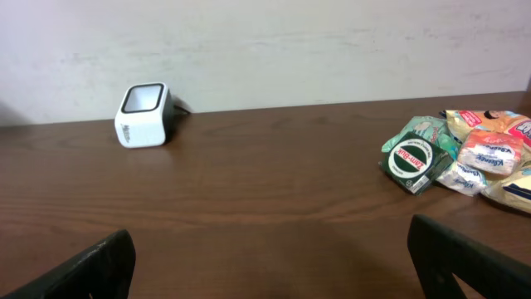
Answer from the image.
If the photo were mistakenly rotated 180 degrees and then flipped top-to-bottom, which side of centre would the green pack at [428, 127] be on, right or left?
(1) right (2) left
(2)
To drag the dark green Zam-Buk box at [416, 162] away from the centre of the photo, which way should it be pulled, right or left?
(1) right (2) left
(1)
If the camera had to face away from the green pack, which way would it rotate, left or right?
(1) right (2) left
(2)
